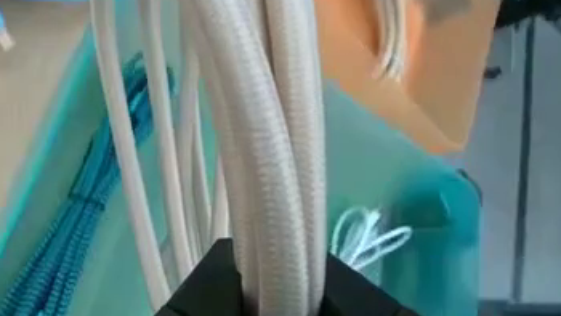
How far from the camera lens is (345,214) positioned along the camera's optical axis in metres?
0.340

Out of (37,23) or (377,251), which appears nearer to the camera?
(37,23)

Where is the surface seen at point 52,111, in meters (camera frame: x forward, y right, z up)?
(0.239, -0.110, 0.022)

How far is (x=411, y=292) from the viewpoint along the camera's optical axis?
324mm

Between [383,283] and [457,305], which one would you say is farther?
[383,283]

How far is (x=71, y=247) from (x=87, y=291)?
0.086 feet

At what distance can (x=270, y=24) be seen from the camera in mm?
79

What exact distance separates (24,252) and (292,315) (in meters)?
0.174

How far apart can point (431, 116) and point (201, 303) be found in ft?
1.118

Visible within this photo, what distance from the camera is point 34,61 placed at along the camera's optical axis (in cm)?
23.9

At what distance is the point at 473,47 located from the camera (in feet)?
1.374

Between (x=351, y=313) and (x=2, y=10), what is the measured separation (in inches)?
9.19

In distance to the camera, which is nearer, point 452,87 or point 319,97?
point 319,97

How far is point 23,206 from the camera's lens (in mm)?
218

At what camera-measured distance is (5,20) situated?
0.769ft

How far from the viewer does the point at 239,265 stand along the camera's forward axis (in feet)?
0.273

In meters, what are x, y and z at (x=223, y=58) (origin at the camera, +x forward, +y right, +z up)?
(0.074, -0.008, 0.014)
